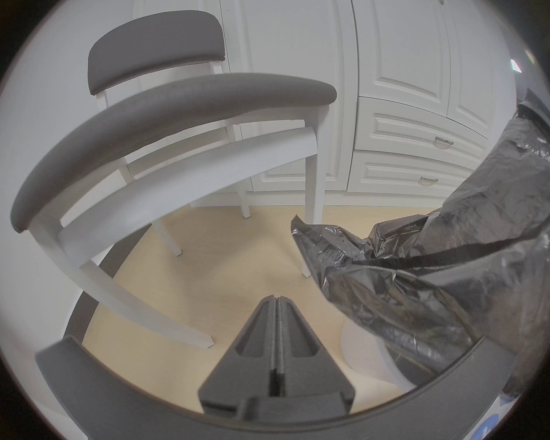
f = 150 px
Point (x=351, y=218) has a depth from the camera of 591 mm.
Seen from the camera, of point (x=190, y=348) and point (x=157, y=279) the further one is point (x=157, y=279).
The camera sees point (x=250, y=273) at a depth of 450 mm.
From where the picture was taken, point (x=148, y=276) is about 457 mm away.
